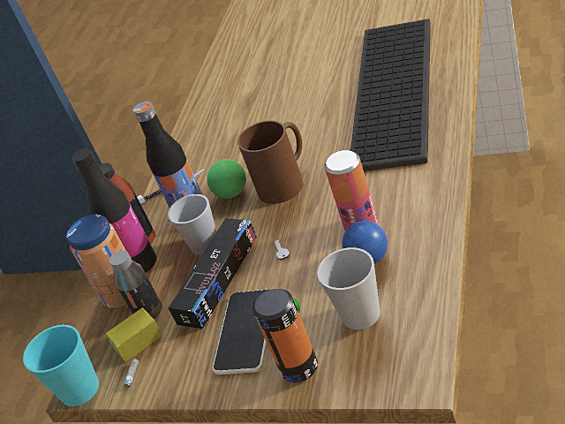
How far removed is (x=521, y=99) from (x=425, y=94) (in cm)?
113.8

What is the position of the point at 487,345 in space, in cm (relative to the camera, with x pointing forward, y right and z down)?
(224.0, 51.1, 33.3)

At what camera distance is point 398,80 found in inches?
64.16

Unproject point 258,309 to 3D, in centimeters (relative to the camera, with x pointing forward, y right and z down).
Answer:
(112.9, -3.0, 12.2)

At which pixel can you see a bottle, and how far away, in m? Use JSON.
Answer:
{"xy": [114, 209], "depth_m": 1.369}

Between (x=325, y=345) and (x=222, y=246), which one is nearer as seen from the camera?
(x=325, y=345)

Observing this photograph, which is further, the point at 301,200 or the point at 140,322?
the point at 301,200

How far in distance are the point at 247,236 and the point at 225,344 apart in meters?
0.207

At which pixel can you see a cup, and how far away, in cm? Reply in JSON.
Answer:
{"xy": [355, 299], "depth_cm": 118.6}

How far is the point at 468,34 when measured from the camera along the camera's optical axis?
1710 mm

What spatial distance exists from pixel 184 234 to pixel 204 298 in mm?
139

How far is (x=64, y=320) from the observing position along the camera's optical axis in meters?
2.755

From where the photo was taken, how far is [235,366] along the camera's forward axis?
1.240 m

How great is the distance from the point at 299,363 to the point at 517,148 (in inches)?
69.39

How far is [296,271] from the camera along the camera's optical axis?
1.358 meters

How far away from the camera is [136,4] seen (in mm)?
4310

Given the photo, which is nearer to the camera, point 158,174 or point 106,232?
point 106,232

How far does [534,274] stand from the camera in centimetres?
237.0

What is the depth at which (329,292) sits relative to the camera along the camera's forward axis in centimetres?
119.1
